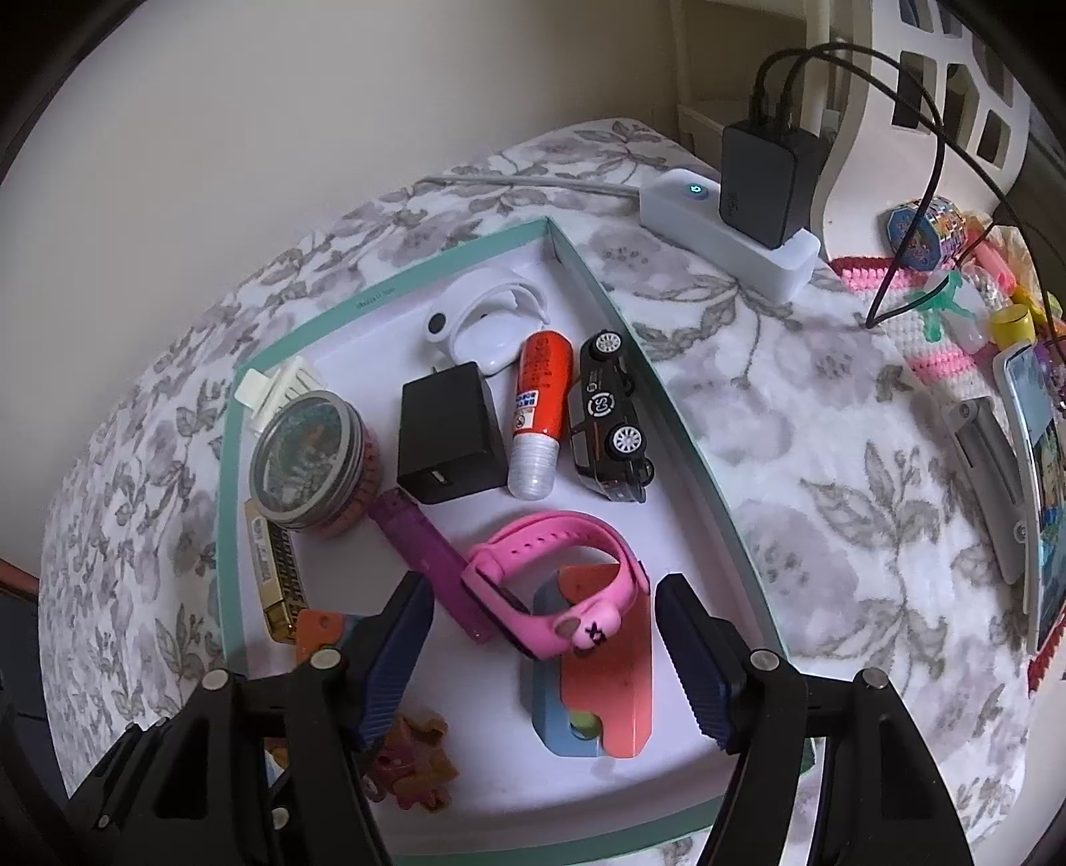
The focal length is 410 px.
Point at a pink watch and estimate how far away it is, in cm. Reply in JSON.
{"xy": [534, 536], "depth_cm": 13.8}
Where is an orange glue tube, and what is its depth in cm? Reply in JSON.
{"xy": [545, 365], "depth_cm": 17.2}
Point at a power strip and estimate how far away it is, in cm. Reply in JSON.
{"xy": [679, 206], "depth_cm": 20.1}
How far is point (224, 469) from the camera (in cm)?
18.9
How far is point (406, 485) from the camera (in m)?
0.16
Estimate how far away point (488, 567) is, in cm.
13.6
